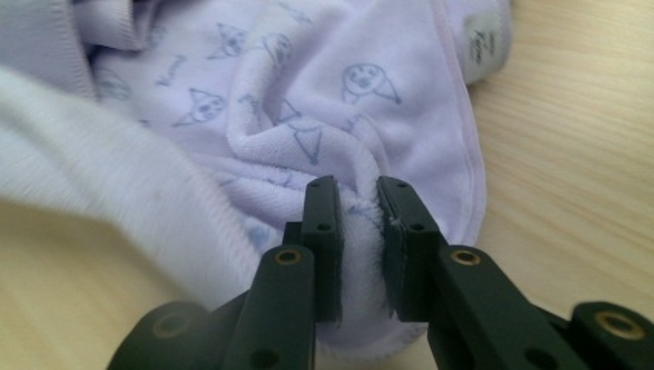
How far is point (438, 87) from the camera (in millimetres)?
135

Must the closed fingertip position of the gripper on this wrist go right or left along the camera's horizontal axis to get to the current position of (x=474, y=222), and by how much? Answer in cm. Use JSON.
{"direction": "right", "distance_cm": 4.1}

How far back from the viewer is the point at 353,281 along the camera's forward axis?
0.089 meters

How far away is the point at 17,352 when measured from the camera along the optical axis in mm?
132

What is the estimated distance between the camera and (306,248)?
0.240 ft

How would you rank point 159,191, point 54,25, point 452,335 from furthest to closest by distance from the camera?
point 54,25 > point 159,191 > point 452,335

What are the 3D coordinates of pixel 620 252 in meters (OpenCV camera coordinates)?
(0.113, 0.025, 0.127)

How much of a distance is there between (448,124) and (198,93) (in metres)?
0.123

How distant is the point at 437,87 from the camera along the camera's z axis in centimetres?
13.5

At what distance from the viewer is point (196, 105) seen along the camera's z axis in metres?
0.167

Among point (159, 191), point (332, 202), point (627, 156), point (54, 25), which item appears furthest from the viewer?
point (54, 25)

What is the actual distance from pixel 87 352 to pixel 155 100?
0.118 m

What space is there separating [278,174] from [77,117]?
83 millimetres

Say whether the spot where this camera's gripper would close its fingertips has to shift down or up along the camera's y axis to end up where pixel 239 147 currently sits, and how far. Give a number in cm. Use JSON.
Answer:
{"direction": "up", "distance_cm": 2.4}

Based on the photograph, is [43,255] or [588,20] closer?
[43,255]

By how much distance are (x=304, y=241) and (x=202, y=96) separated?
0.405 feet

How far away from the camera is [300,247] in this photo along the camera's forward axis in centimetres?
7.4

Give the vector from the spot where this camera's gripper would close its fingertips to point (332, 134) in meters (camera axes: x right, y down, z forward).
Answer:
(-0.007, -0.027, 0.010)

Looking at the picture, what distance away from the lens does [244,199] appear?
123mm

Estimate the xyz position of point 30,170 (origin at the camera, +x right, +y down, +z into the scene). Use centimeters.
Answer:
(-10.9, -0.6, 12.3)

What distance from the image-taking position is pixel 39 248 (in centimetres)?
15.3

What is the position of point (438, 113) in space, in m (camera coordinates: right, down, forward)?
(0.045, -0.029, 0.132)

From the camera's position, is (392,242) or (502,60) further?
(502,60)

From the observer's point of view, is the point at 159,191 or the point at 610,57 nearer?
the point at 159,191

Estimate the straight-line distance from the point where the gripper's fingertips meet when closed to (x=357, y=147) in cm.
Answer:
2.3

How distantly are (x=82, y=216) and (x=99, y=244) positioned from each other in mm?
20

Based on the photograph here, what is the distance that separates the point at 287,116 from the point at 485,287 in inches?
4.54
